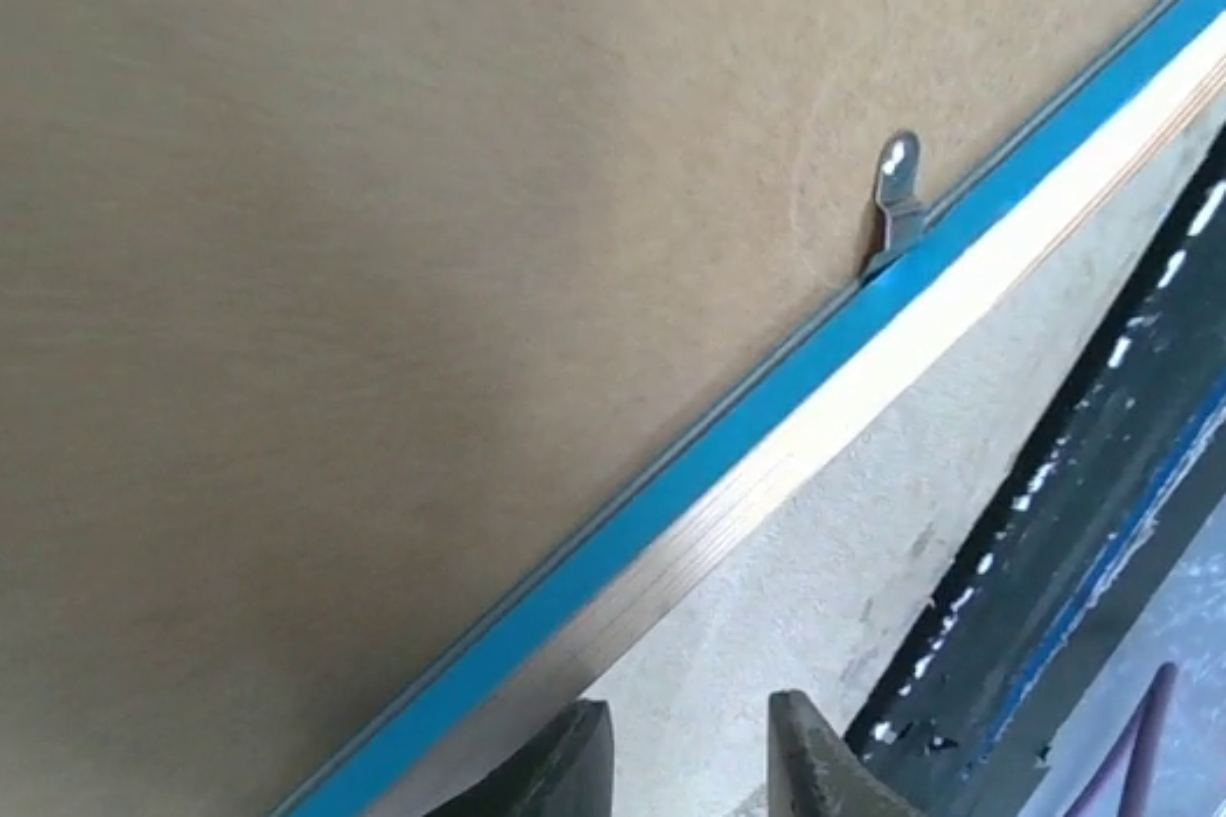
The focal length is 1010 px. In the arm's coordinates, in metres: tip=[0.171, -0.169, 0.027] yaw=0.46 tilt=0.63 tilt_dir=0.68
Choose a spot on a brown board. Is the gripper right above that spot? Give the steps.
Brown board: at (262, 271)
Spot straight below the gripper: (618, 633)
Error right in the image ≈ -0.036 m
Error up in the image ≈ 0.070 m
Image right, in the arm's axes = (cos(yaw), sin(yaw)) = (cos(0.46), sin(0.46)) = (0.896, 0.444)
Image up, in the arm's axes = (-sin(yaw), cos(yaw)) = (-0.444, 0.896)
Move = error right × image right + error up × image up = -0.036 × (0.896, 0.444) + 0.070 × (-0.444, 0.896) = (-0.063, 0.047) m
Goal = tip + move = (0.171, -0.169) + (-0.063, 0.047) = (0.108, -0.122) m
Distance to move = √((-0.063)² + 0.047²) = 0.079 m
Lined up (within 0.02 m)? 0.079 ≥ 0.02, so no
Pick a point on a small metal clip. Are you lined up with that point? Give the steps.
Small metal clip: at (902, 213)
Spot straight below the gripper: (618, 633)
Error right in the image ≈ 0.057 m
Error up in the image ≈ 0.054 m
Image right, in the arm's axes = (cos(yaw), sin(yaw)) = (cos(0.46), sin(0.46)) = (0.896, 0.444)
Image up, in the arm's axes = (-sin(yaw), cos(yaw)) = (-0.444, 0.896)
Move = error right × image right + error up × image up = 0.057 × (0.896, 0.444) + 0.054 × (-0.444, 0.896) = (0.027, 0.074) m
Goal = tip + move = (0.171, -0.169) + (0.027, 0.074) = (0.198, -0.095) m
Distance to move = √(0.027² + 0.074²) = 0.079 m
Lined up (within 0.02 m)? 0.079 ≥ 0.02, so no
